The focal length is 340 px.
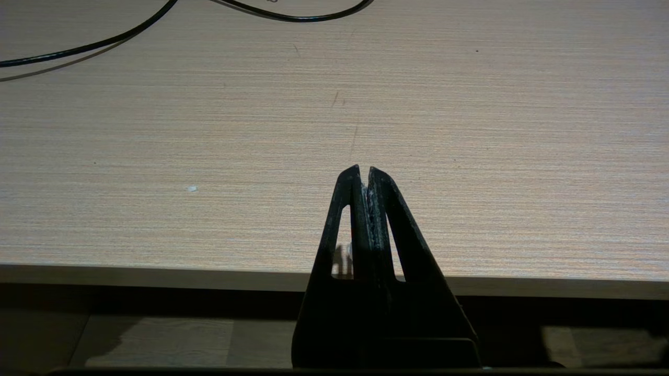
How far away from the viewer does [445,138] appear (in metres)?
0.297

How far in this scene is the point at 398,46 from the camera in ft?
1.201

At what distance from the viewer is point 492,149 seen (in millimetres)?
291

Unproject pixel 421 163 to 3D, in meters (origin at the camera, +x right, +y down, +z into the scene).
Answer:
(0.071, -0.024, 0.282)

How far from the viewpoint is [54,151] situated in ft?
0.939

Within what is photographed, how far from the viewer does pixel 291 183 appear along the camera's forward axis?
0.271m

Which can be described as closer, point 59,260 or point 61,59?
point 59,260

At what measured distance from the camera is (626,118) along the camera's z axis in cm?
31.3

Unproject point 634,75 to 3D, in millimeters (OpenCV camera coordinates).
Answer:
(308, -121, 347)

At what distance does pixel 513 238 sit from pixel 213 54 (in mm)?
331

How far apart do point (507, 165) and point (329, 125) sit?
155 mm

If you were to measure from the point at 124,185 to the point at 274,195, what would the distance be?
0.120m

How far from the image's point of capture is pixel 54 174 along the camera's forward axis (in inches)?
10.78

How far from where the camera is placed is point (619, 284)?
9.04 inches

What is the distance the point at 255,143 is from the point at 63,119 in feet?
0.592

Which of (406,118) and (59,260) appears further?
(406,118)

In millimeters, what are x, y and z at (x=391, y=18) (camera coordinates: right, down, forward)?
(66, -205, 397)

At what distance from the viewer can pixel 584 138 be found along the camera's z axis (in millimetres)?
300

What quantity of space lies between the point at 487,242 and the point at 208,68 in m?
0.303

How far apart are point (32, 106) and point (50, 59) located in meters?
0.065

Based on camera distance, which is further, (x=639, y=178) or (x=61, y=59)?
(x=61, y=59)
